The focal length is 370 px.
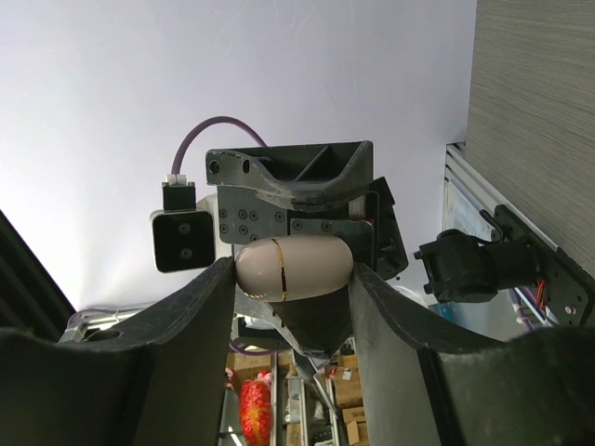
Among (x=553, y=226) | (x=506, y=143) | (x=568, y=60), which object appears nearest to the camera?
(x=568, y=60)

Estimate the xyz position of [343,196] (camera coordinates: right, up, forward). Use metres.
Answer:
(0.017, 0.010, 0.141)

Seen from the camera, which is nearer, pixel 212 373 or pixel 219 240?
pixel 212 373

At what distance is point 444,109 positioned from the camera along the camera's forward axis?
67.0 cm

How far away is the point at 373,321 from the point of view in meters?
0.10

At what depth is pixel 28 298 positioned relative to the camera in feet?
6.71

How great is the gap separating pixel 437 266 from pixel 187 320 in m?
0.43

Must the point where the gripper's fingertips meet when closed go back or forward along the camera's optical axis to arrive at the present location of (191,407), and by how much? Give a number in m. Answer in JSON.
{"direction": "back", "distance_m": 0.066}

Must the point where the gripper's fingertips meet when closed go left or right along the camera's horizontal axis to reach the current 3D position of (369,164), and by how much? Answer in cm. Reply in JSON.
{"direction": "right", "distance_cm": 3.8}

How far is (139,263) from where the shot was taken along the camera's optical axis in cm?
82.3

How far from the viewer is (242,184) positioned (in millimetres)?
203

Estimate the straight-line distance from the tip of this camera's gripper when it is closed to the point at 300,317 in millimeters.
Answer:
25

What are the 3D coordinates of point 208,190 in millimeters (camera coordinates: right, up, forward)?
(-182, 64, 733)

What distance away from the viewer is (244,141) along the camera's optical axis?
68.2cm

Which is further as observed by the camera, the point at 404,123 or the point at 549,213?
the point at 404,123

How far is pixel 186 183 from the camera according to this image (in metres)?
0.26

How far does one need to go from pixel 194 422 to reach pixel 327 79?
625mm

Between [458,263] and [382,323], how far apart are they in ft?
1.33

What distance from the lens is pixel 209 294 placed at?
10.1 centimetres

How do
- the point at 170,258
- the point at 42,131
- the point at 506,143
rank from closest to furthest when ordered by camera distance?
the point at 170,258 < the point at 506,143 < the point at 42,131

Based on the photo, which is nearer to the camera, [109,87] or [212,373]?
[212,373]

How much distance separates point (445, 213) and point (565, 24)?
17.73 inches

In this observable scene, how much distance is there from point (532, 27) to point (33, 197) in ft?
2.86

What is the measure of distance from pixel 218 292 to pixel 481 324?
71.1 centimetres

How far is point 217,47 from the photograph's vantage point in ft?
1.95

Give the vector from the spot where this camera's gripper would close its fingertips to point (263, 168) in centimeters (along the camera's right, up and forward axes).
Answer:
(-1.5, 4.5, 3.0)

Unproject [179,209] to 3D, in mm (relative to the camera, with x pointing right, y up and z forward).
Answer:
(-83, 9, 254)
